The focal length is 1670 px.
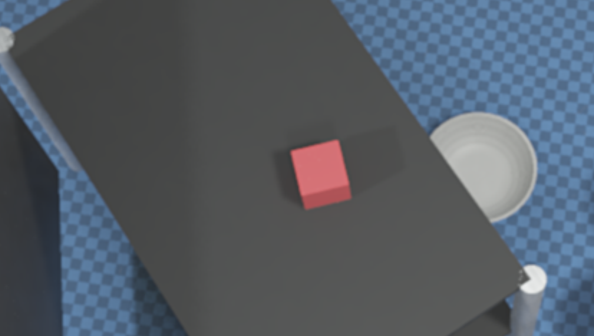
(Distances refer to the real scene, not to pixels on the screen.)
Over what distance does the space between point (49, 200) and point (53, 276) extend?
2.70 inches

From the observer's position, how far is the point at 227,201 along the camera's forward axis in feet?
4.255

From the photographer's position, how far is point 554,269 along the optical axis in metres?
1.577

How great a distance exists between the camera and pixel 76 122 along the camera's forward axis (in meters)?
1.327

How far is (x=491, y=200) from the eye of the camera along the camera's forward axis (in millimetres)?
1599

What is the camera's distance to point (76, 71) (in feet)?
4.399

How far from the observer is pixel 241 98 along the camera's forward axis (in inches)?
52.06

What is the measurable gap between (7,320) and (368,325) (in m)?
0.284

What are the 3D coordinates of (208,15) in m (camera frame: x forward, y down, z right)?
(1.347, -0.123, -0.071)

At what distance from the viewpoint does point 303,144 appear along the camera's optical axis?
130.6cm

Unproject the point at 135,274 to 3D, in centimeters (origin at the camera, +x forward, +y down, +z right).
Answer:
(160.9, 10.2, -15.4)

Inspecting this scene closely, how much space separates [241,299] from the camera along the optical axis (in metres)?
1.272

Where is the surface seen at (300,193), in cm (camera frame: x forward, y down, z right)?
(129.4, 1.9, 0.3)

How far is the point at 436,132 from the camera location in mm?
1595
